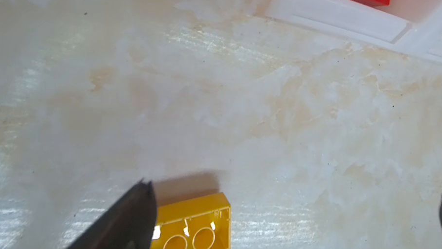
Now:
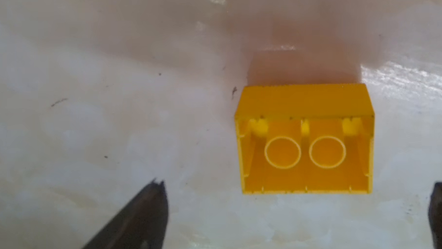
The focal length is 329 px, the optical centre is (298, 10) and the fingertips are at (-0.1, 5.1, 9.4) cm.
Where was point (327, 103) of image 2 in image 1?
[202, 204]
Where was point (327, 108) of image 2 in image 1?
[203, 208]
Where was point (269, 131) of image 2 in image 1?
[167, 233]
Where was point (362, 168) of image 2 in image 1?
[224, 245]
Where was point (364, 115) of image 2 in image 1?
[225, 209]
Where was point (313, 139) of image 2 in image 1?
[194, 232]
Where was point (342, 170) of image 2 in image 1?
out of view
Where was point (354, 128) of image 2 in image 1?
[219, 219]
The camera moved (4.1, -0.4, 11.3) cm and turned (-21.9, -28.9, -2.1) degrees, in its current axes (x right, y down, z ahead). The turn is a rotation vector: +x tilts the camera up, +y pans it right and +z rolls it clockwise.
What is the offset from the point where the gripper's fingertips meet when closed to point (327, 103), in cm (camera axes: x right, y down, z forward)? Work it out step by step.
Same point in image 1: (202, 204)
Lens distortion: small, but non-square pixels can throw off triangulation
Estimated depth ≈ 11.7 cm
Right of the camera ≈ 1.1 cm
Down from the camera ≈ 3.1 cm
From the fingertips = (right, down, depth) − fingertips = (1.1, 3.1, 11.7) − (-0.1, 5.1, 9.4) = (1.2, -2.0, 2.3) cm
Between the fingers? no
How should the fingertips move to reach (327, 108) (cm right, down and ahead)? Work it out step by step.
Same point in image 1: (203, 208)
Lens distortion: small, but non-square pixels can throw off triangulation
Estimated depth ≈ 11.5 cm
Right of the camera ≈ 1.0 cm
Down from the camera ≈ 3.2 cm
From the fingertips = (right, down, depth) − fingertips = (1.0, 3.2, 11.5) − (-0.1, 5.1, 9.4) = (1.1, -1.9, 2.1) cm
Between the fingers? no
